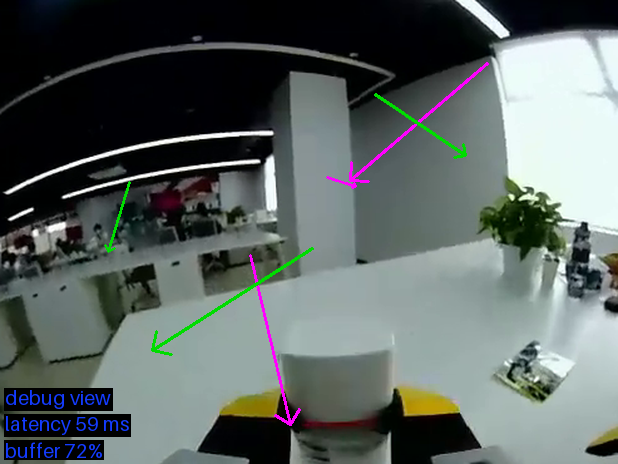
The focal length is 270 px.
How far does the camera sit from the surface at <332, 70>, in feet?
9.6 ft
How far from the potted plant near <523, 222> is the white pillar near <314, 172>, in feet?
8.4 ft
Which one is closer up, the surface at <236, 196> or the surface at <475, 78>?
the surface at <475, 78>
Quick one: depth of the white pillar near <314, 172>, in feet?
10.1 ft
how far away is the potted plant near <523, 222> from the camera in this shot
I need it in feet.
2.4 ft
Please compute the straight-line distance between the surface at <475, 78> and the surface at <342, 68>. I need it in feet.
5.2 ft
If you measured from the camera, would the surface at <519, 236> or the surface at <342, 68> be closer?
the surface at <519, 236>
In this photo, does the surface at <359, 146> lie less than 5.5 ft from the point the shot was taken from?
no
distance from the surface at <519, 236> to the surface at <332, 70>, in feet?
10.1 ft
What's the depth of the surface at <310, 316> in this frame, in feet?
2.2 ft
